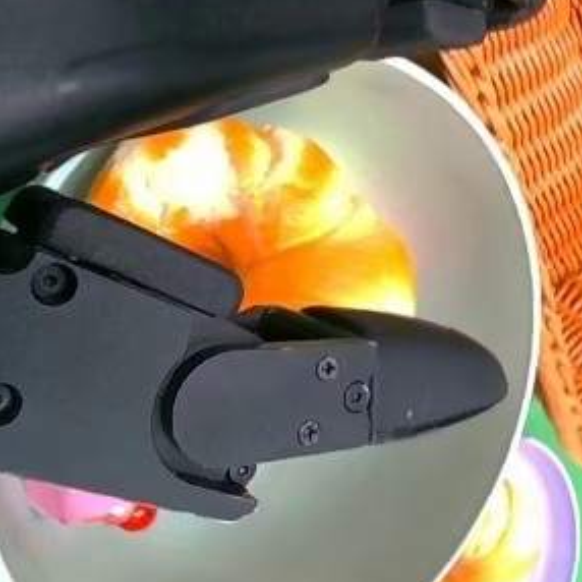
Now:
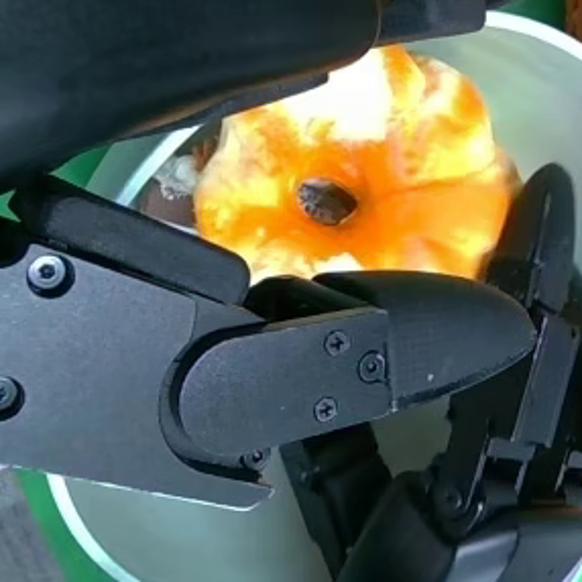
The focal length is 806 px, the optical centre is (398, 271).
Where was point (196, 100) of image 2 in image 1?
on the gripper
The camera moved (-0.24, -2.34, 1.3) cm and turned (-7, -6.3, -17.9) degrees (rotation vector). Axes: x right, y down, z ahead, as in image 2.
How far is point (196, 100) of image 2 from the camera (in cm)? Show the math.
Same point in image 1: it moves with the camera, so can't triangulate
Estimated depth ≈ 8.3 cm
